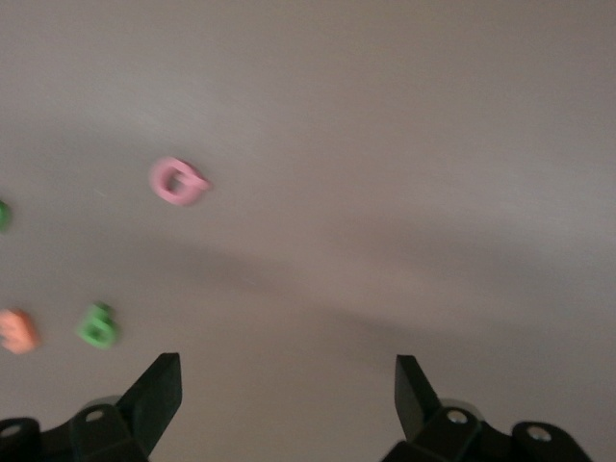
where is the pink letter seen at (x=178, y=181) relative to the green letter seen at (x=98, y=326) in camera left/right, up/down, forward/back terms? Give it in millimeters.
right by 71 millimeters; up by 116 millimeters; back by 16 millimeters
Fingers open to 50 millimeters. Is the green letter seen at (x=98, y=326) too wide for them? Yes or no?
no
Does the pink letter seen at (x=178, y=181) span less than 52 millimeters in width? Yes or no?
yes
